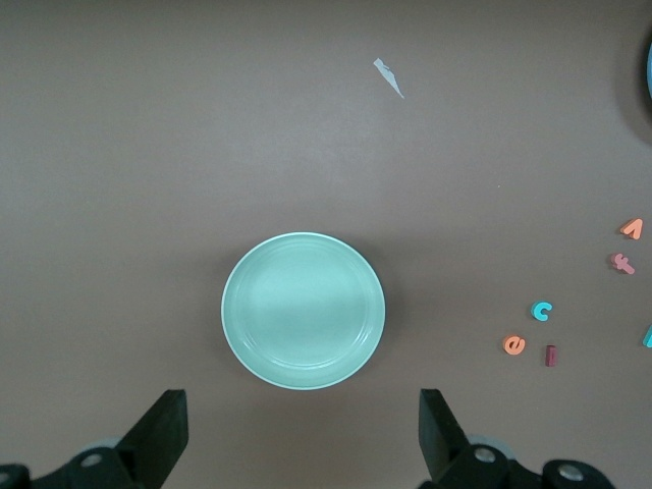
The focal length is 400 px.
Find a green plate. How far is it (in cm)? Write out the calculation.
Pixel: (304, 301)
Edge pixels: (222, 311), (384, 311)
Apparent span = 384 - 222 = 162 px
Actual span: about 19.7 cm
Distance from the camera = focal length * actual span / apparent span = 400 * 19.7 / 162 = 48.6 cm
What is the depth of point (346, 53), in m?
0.456
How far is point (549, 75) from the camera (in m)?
0.464
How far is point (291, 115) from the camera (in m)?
0.466
